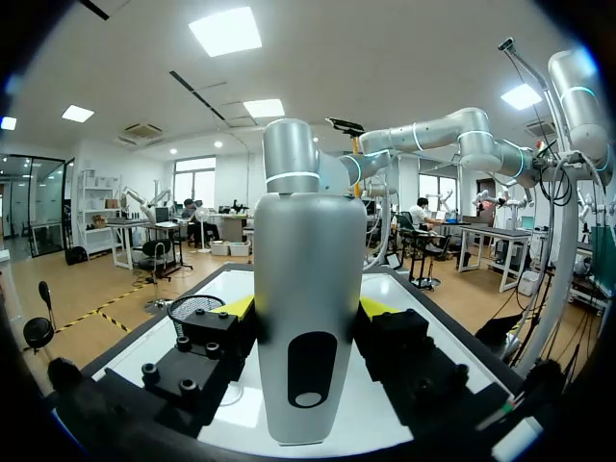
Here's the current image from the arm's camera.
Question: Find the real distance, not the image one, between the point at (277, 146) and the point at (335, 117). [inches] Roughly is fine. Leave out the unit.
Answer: 143

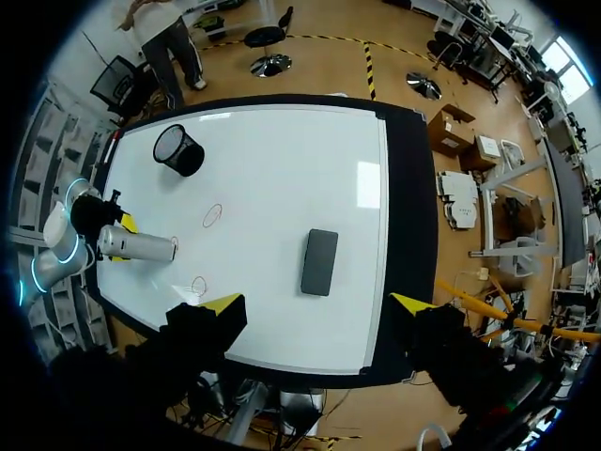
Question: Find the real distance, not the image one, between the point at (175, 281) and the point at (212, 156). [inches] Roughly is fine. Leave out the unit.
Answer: 12

